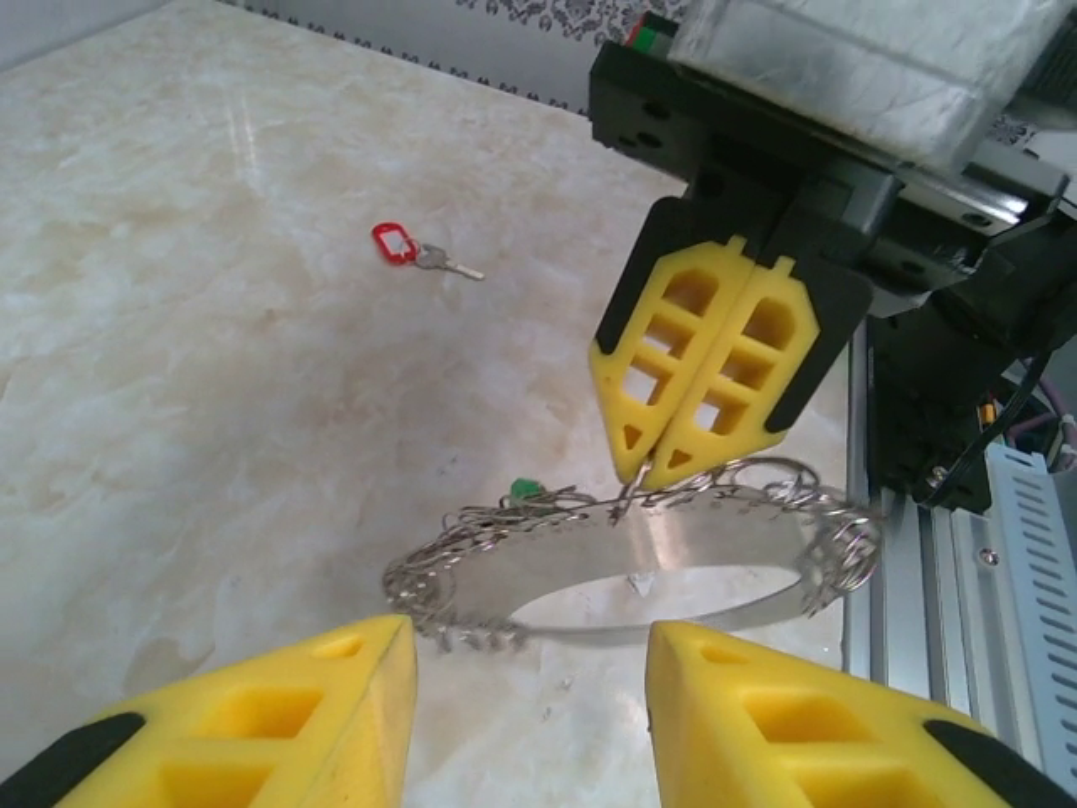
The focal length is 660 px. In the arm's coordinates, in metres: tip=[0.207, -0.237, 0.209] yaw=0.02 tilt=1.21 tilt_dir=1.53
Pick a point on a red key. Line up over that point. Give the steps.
Red key: pixel (404, 248)
Where the gripper would land: below the picture
Error right in the picture ≈ -0.062 m
Error up in the picture ≈ 0.357 m
Picture right, in the arm's axes = (cos(yaw), sin(yaw)) = (cos(0.02), sin(0.02)) = (1.000, 0.020)
Picture up, in the arm's axes = (-sin(yaw), cos(yaw)) = (-0.020, 1.000)
Move = error right × picture right + error up × picture up = -0.062 × (1.000, 0.020) + 0.357 × (-0.020, 1.000) = (-0.069, 0.356) m
New position = tip + move = (0.207, -0.237) + (-0.069, 0.356) = (0.138, 0.119) m
Distance to move = √((-0.069)² + 0.356²) = 0.363 m
Lined up before the move (within 0.02 m)? 0.363 ≥ 0.02, so no
